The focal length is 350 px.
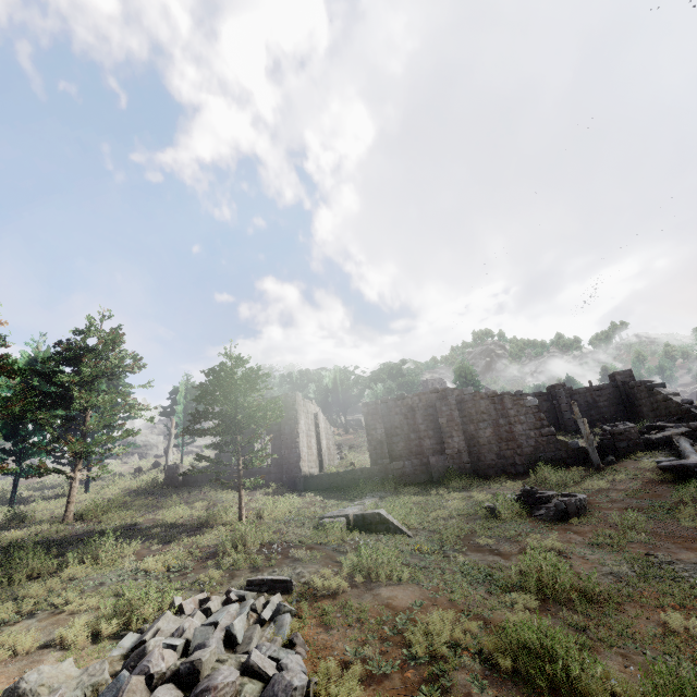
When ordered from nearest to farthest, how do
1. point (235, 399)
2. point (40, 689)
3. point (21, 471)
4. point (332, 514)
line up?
1. point (40, 689)
2. point (332, 514)
3. point (235, 399)
4. point (21, 471)

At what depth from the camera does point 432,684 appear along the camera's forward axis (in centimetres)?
539

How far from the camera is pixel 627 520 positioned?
12.2 meters

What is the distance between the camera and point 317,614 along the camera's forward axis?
24.0 feet

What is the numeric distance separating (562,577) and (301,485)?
1793 cm

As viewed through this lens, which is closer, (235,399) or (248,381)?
(248,381)

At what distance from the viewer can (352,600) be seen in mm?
7871

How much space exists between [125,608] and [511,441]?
67.5 ft

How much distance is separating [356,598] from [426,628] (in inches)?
78.2

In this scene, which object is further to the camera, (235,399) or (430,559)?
(235,399)

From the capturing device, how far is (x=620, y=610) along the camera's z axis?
24.4 feet

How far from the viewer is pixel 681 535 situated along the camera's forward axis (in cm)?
1066

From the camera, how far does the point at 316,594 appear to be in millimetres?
8219

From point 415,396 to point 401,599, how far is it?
55.2ft

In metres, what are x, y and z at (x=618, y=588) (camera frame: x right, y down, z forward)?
(6.33, 5.64, 8.18)

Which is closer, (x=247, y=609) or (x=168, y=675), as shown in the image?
(x=168, y=675)

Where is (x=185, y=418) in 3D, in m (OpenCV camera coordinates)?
(-17.86, 7.70, 38.22)

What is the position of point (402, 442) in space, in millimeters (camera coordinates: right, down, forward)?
(3647, 6373, 23578)

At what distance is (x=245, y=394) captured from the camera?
629 inches

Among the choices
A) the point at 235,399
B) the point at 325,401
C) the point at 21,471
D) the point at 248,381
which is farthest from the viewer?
the point at 325,401

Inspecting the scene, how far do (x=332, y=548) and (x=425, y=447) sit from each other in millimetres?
13250

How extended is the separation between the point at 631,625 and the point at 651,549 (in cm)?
451

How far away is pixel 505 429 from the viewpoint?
2195cm
